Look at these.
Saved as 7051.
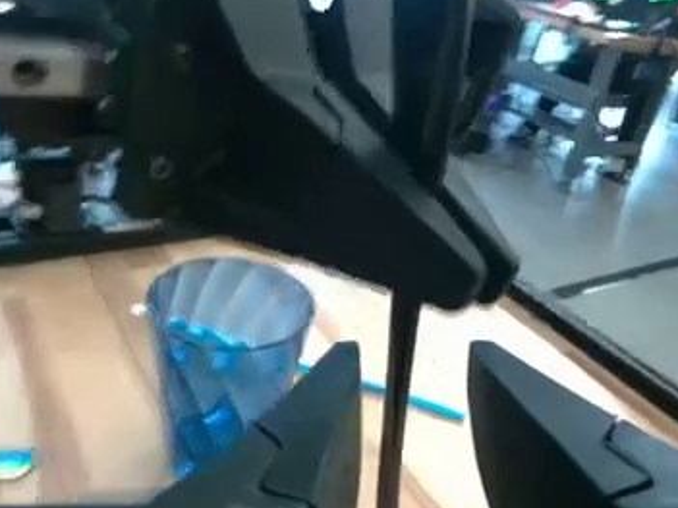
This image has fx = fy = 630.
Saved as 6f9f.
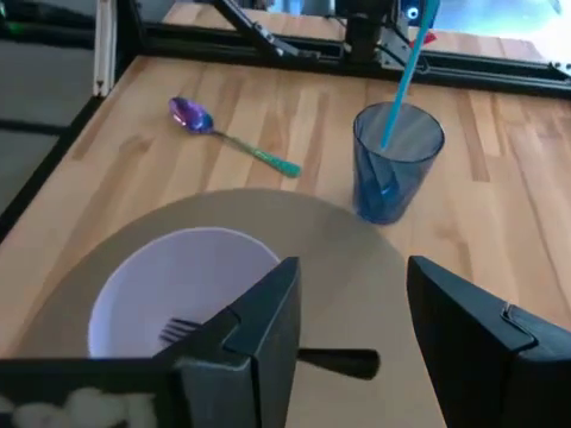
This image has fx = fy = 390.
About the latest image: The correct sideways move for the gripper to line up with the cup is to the right.
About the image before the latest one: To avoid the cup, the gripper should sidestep right.
